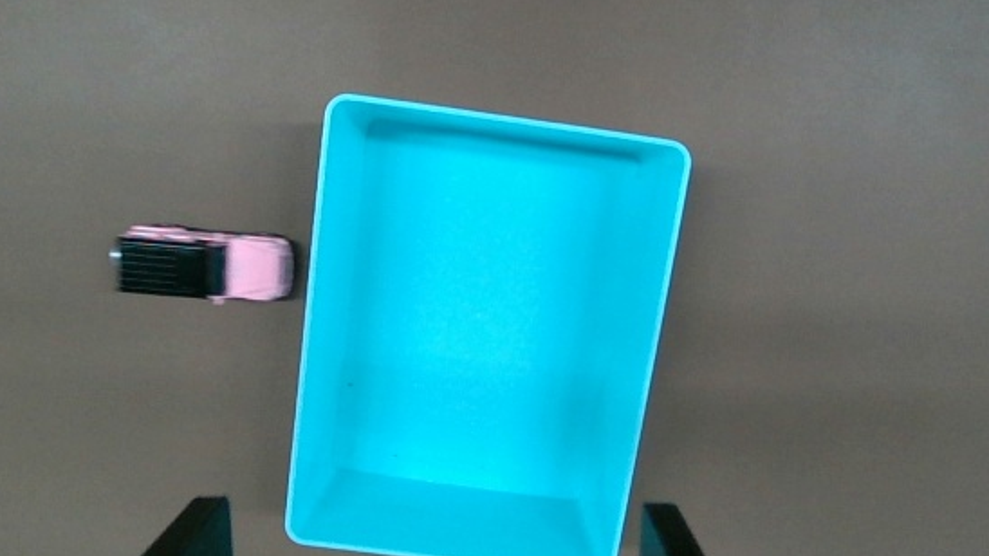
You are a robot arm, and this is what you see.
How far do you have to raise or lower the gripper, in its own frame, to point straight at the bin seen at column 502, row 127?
11.6 centimeters up

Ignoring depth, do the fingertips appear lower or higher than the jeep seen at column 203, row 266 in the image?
Lower

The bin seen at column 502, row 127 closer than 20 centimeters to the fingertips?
No

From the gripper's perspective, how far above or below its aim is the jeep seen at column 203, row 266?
1.8 centimeters up

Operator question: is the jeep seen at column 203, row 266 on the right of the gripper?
No

